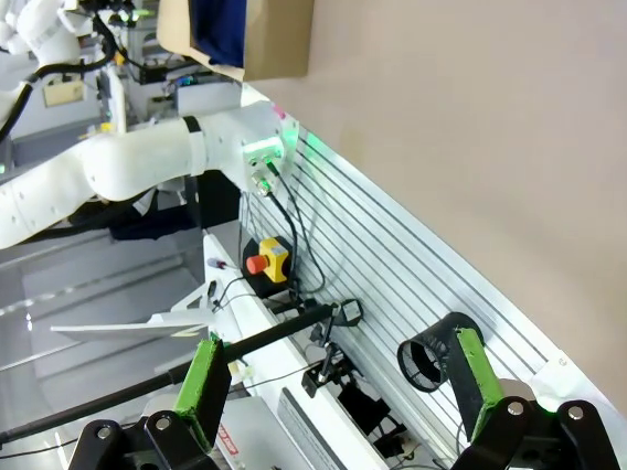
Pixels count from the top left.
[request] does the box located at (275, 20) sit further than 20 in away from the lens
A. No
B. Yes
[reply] A. No
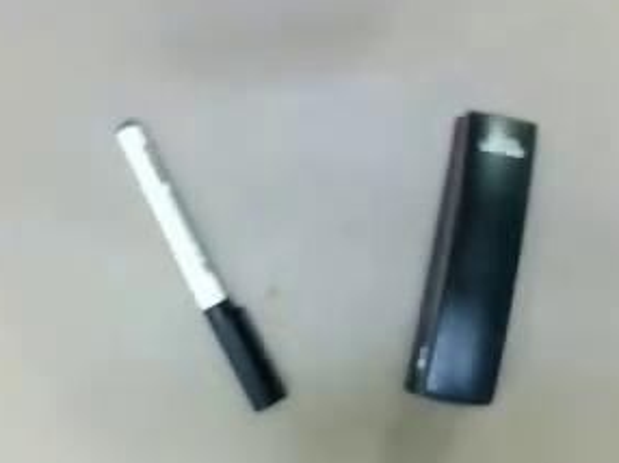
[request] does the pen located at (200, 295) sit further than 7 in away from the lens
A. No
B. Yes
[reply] B. Yes
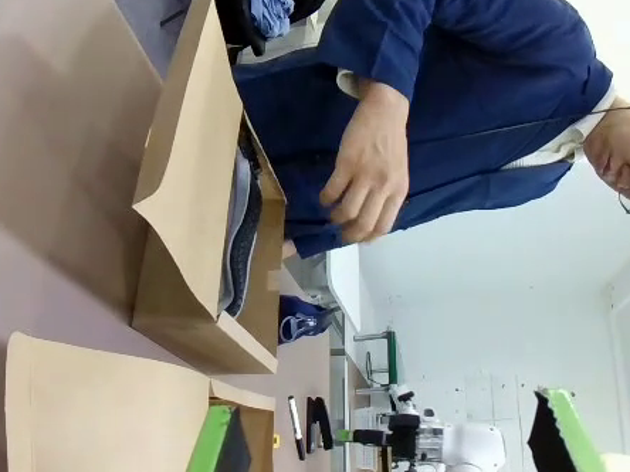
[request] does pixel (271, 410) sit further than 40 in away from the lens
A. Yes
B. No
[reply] B. No
